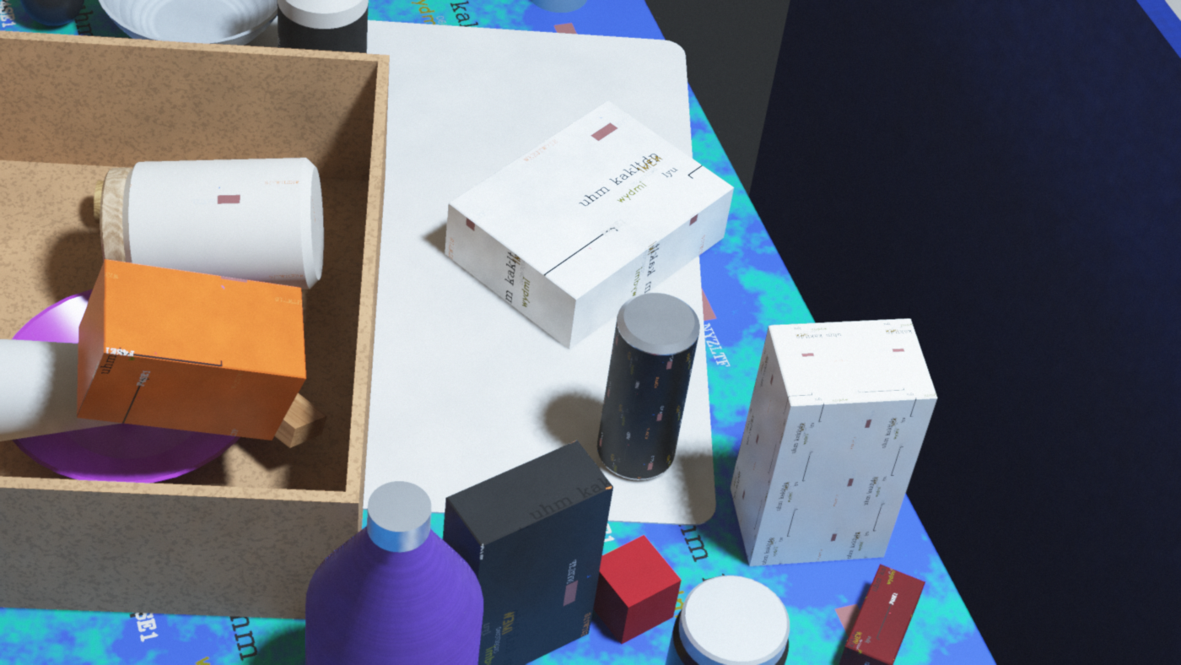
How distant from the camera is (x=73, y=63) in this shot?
148.3 centimetres

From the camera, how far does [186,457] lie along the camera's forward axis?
1363 millimetres

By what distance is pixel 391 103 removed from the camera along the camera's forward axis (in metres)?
1.64

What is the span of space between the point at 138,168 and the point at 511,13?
429 mm

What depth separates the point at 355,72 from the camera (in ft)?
4.90

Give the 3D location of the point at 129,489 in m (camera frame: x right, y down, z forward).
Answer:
(-0.266, 0.091, 1.214)

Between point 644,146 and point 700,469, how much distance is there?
0.878ft

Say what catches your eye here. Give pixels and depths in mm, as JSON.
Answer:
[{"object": "box", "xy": [190, 351], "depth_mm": 1239}]

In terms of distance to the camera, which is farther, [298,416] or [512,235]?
[512,235]

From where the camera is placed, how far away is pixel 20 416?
1.31 meters

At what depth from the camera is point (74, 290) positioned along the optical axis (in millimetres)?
1470

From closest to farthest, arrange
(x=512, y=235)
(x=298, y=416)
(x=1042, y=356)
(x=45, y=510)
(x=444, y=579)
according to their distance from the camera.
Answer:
(x=444, y=579) < (x=45, y=510) < (x=298, y=416) < (x=512, y=235) < (x=1042, y=356)

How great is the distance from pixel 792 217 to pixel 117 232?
85.7cm

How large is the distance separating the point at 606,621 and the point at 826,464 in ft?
0.56

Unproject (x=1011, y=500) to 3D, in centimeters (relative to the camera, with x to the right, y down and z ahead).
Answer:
(34.6, 13.8, 173.2)

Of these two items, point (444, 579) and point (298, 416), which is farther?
point (298, 416)

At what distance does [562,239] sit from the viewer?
1.48m

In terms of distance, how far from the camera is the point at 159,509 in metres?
1.22
